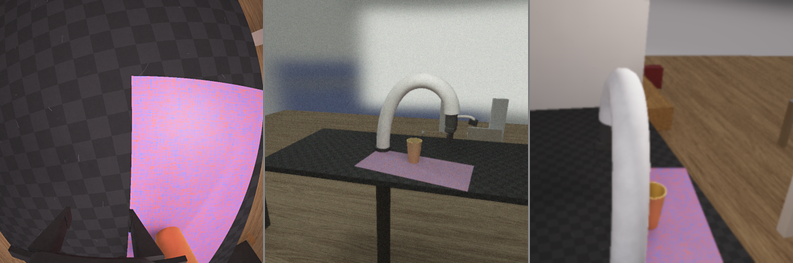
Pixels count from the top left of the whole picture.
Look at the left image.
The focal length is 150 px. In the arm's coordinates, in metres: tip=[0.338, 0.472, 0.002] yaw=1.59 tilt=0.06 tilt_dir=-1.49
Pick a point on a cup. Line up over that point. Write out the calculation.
Cup: at (174, 244)
Where the gripper would land: (107, 170)
Offset right in the picture ≈ 0.114 m
Offset up in the picture ≈ -0.118 m
Picture right, in the arm's axes = (cos(yaw), sin(yaw)) = (cos(1.59), sin(1.59)) = (-0.019, 1.000)
Picture up, in the arm's axes = (-sin(yaw), cos(yaw)) = (-1.000, -0.019)
Move = offset right × picture right + offset up × picture up = 0.114 × (-0.019, 1.000) + (-0.118) × (-1.000, -0.019) = (0.116, 0.116) m
Target = tip + move = (0.338, 0.472) + (0.116, 0.116) = (0.454, 0.588) m
Distance to move = √(0.116² + 0.116²) = 0.164 m
Already lined up (within 0.02 m)? 0.164 ≥ 0.02, so no
